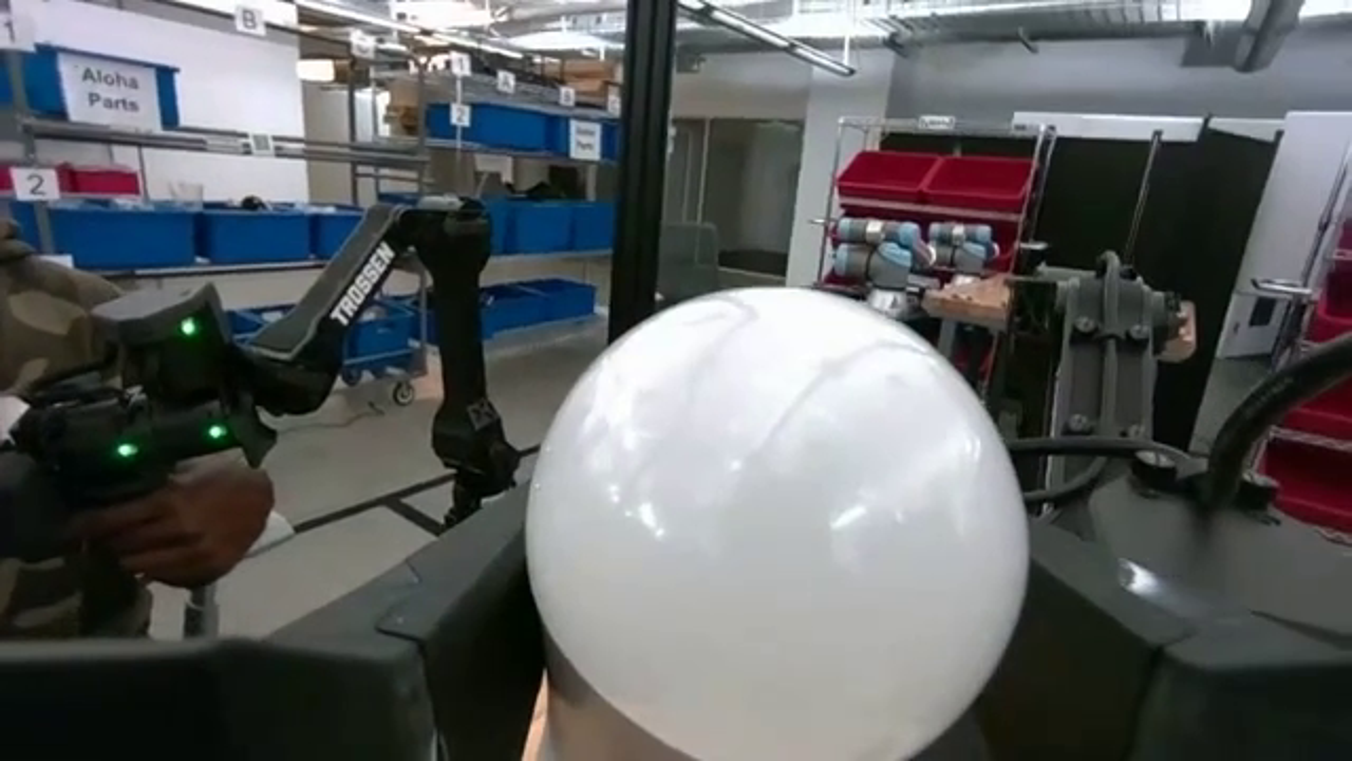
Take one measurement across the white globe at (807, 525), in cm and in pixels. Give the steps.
Physical span: about 5.6 cm
Edge pixels: (529, 525), (1025, 525)
Span in pixels = 1025 - 529 = 496 px
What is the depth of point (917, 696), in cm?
6.8
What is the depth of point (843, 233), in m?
2.462
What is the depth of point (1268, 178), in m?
3.020
